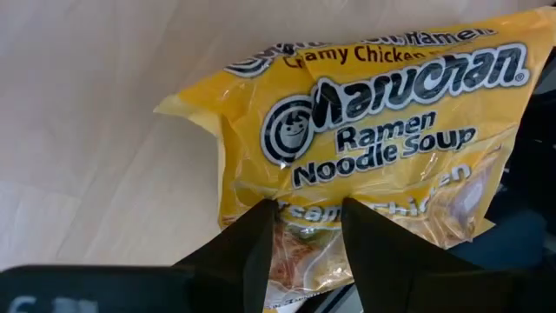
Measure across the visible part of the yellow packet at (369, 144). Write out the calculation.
Physical size: about 12.1 cm
Edges: (219, 197), (534, 86)
Size in the image = sqrt((534 - 219)^2 + (197 - 86)^2) = 334 px
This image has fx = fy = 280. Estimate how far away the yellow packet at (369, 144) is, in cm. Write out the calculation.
Depth = focal length * physical size / size in the image = 280 * 12.1 / 334 = 10.1 cm
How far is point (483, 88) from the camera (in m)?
0.099
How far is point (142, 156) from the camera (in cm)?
9.8
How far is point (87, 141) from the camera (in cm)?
9.0
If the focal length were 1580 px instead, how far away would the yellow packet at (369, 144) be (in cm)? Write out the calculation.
Depth = focal length * physical size / size in the image = 1580 * 12.1 / 334 = 57.2 cm
